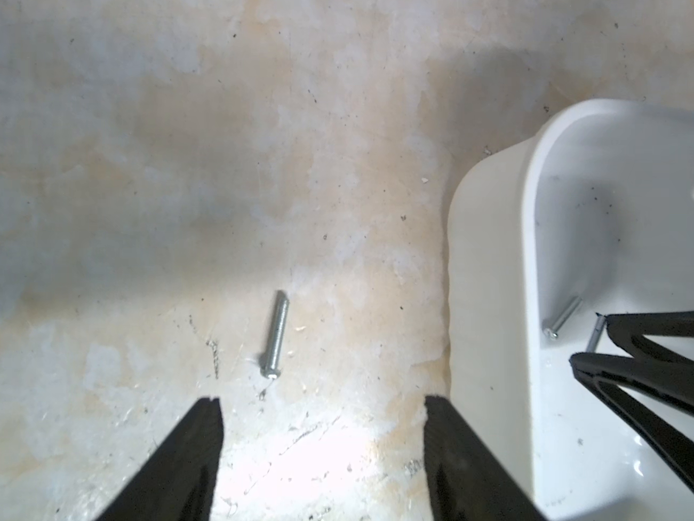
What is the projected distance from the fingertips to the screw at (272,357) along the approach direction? approximately 55 mm
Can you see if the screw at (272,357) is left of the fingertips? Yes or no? yes
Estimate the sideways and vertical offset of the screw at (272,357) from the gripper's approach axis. 28 mm left; 42 mm down
